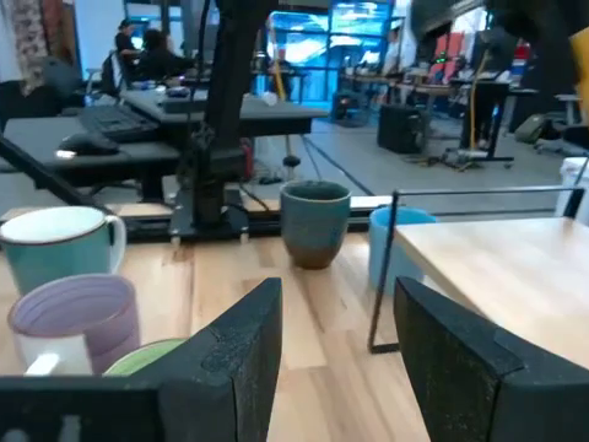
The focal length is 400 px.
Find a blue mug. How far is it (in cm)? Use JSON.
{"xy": [55, 243], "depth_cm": 36.6}
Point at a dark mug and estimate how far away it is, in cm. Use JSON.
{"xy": [320, 220], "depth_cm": 53.0}
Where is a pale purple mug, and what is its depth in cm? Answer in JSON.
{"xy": [60, 344], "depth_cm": 27.3}
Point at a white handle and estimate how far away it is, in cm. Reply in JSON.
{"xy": [115, 252], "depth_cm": 46.5}
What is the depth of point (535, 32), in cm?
27.7
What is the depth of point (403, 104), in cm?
443.5
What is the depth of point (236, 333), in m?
0.072
